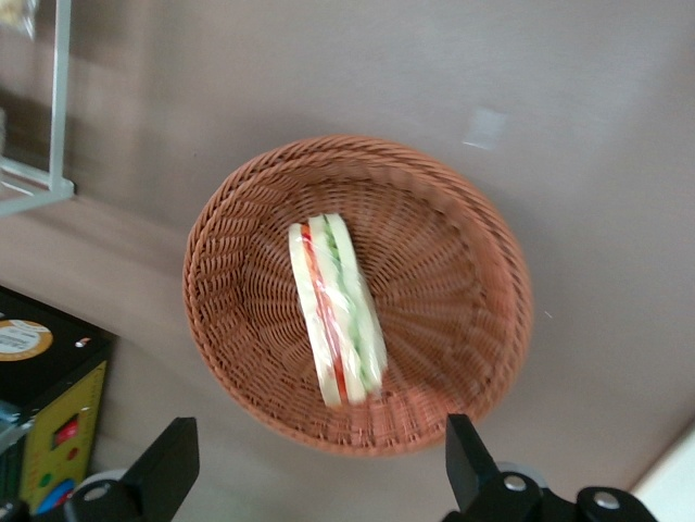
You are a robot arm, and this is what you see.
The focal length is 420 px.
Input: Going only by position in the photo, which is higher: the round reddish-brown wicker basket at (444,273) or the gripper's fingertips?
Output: the round reddish-brown wicker basket at (444,273)
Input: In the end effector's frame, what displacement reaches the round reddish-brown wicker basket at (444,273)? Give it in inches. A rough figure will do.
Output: right: 4, then up: 0, then forward: 9
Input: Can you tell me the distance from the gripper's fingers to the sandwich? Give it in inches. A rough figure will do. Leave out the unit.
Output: 6
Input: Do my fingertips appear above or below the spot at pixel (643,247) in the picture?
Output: below
